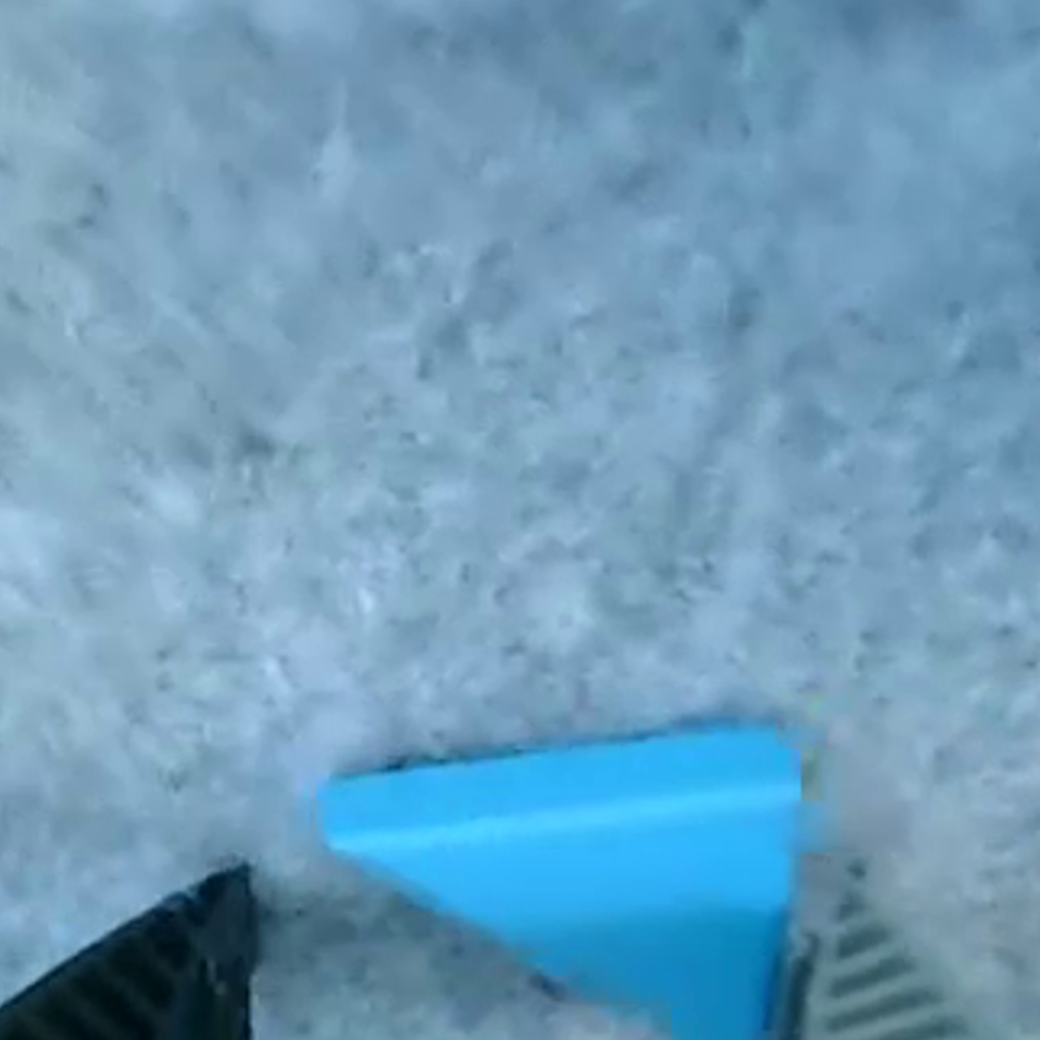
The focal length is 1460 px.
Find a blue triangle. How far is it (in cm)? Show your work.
Position in the image: (628, 860)
Endpoints: (411, 894), (792, 894)
Size in the image = 792 - 411 = 381 px
Actual size ≈ 2.9 cm
Depth = focal length × actual size / size in the image = 1460 × 2.9 / 381 = 11.1 cm
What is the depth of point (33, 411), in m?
0.093
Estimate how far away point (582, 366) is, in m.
0.092
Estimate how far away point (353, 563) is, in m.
0.100
